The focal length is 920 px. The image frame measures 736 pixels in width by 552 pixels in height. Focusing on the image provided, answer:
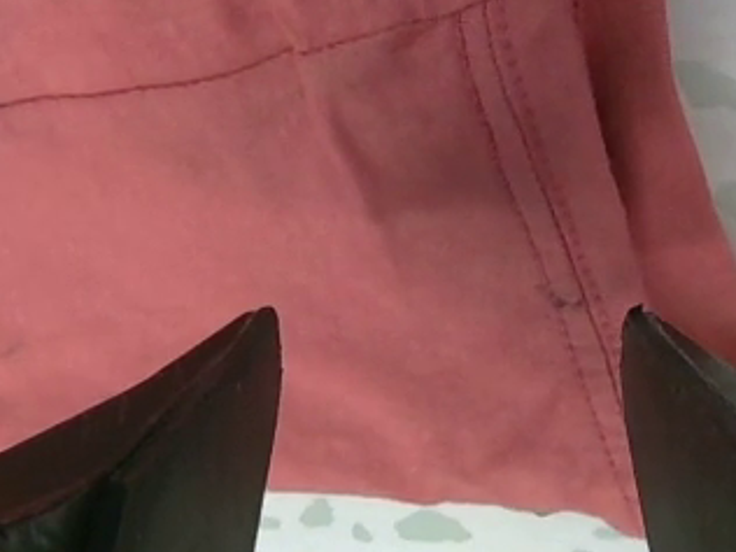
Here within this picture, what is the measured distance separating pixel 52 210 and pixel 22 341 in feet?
0.133

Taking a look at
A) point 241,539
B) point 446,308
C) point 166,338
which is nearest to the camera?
point 241,539

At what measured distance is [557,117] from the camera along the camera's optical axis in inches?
5.86

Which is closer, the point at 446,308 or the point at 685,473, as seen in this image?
the point at 685,473

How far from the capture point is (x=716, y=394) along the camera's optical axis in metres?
0.102

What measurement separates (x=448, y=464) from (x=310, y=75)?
0.099 meters

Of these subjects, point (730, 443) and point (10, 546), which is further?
point (730, 443)

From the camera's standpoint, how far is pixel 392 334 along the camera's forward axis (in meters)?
0.191

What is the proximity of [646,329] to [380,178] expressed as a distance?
5.7cm

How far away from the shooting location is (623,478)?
0.658 feet

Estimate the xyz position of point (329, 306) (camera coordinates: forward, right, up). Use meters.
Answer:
(0.190, -0.007, -0.006)

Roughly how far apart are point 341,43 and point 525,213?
45 millimetres

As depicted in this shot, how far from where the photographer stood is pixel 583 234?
0.535ft

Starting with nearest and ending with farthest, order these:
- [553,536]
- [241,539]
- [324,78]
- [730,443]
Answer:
1. [730,443]
2. [241,539]
3. [324,78]
4. [553,536]

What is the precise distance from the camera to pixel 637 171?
0.161 m

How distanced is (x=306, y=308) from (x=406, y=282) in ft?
0.077

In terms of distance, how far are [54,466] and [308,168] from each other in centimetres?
9.0

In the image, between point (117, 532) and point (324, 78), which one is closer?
point (117, 532)

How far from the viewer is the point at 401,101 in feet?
0.499

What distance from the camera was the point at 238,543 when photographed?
4.92 inches

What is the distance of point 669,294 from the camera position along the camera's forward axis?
0.174 m

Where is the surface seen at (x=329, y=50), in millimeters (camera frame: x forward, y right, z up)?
(147, -6, 36)

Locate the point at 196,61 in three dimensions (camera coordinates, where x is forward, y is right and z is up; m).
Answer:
(0.157, -0.029, 0.037)
